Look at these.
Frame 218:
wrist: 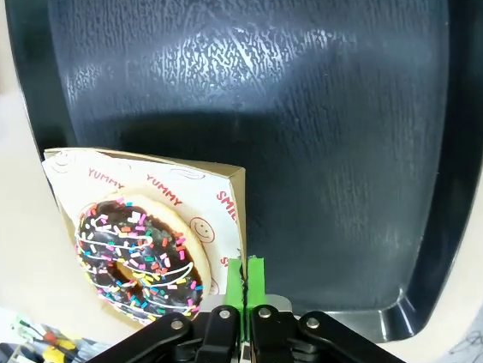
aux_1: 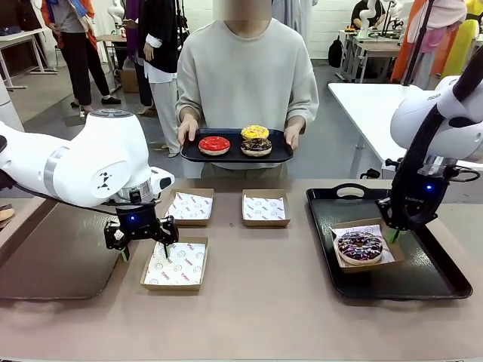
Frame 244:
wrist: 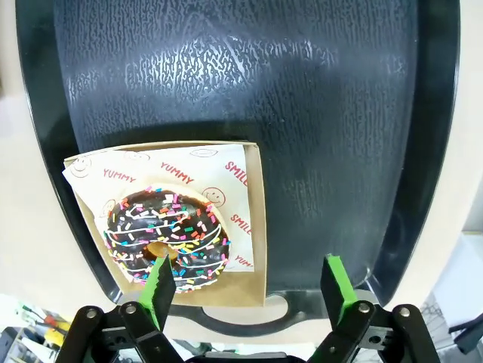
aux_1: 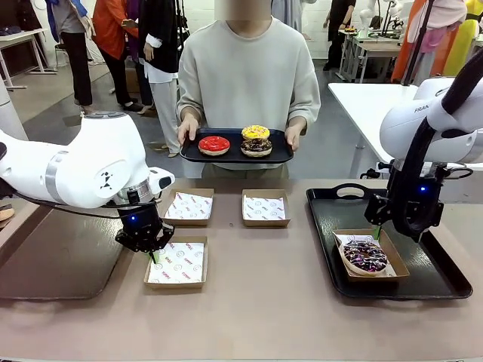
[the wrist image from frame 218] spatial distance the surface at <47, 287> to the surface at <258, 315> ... 34.4 cm.
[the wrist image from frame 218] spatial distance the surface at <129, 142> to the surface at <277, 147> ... 9.7 cm.
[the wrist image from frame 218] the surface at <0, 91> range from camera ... 20.1 cm.
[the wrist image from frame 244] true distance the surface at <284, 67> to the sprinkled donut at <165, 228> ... 12.5 cm.
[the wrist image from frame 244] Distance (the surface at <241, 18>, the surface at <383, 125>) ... 11.6 cm.
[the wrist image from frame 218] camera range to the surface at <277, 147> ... 18.4 cm.
